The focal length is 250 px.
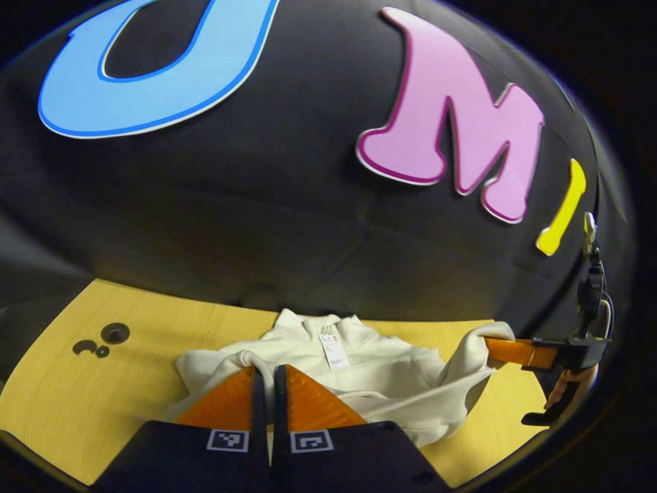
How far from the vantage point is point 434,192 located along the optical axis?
278 mm

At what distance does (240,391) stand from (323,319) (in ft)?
1.158

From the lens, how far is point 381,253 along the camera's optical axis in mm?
336

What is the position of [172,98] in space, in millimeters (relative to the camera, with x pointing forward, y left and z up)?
(151, 134, 168)

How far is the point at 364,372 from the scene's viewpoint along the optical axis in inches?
13.74

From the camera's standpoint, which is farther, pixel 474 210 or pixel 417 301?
pixel 417 301

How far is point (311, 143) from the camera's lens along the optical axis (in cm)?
22.1

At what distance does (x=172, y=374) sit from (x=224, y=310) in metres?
0.176

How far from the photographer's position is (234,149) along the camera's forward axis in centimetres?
21.0

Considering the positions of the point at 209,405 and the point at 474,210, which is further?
the point at 474,210

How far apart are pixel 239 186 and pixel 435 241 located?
280mm

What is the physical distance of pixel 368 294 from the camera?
404 millimetres

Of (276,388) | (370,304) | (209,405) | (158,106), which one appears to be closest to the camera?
(209,405)

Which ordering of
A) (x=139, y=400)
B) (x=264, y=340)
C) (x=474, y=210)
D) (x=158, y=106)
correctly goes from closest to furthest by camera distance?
(x=158, y=106) < (x=139, y=400) < (x=474, y=210) < (x=264, y=340)

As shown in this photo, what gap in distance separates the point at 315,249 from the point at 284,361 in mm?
202

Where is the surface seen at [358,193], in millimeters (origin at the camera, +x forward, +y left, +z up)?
(266, -36, 67)

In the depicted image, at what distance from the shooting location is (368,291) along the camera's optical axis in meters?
0.397

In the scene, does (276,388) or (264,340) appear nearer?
(276,388)

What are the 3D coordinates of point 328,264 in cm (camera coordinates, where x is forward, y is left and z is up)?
(33.9, 0.0, -2.9)

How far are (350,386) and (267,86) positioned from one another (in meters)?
0.448

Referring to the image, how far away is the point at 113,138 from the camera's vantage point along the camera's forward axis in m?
0.159

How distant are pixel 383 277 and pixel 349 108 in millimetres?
276

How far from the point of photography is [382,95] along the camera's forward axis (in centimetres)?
19.9
